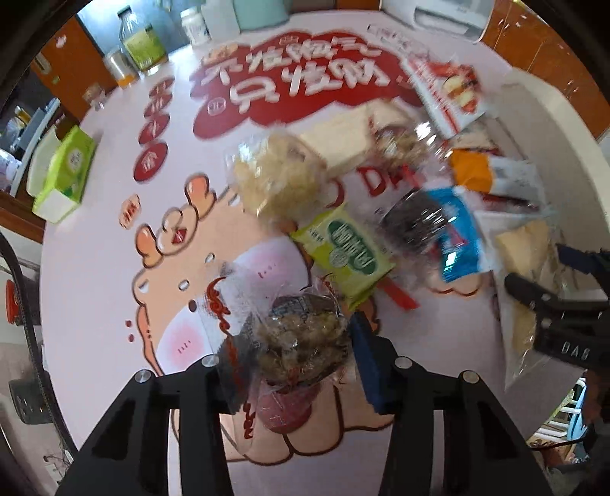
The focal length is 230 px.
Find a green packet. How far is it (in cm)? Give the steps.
Position in the image: (335, 242)
Opposite edges: (316, 217), (373, 289)
Apparent size = √((373 - 316)² + (289 - 217)²) = 92 px
Real size ≈ 6.3 cm
Distance from the camera = focal length × real size / apparent size = 230 × 6.3 / 92 = 15.8 cm
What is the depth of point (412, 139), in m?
0.160
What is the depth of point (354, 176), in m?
0.185
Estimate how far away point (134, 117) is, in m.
0.247
